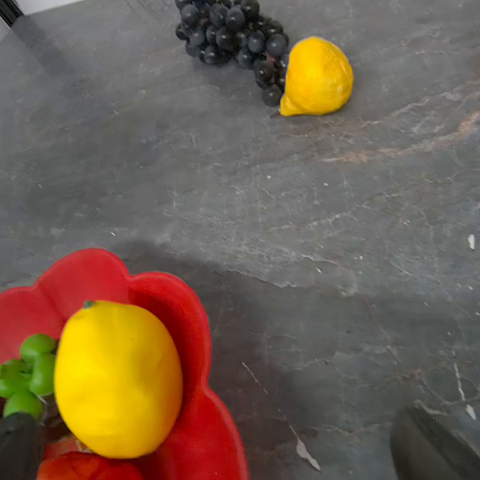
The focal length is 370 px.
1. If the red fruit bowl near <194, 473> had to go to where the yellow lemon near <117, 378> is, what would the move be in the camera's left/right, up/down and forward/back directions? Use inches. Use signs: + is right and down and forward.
(-1.5, -2.3, -0.9)
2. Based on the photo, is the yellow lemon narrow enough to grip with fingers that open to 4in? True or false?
True
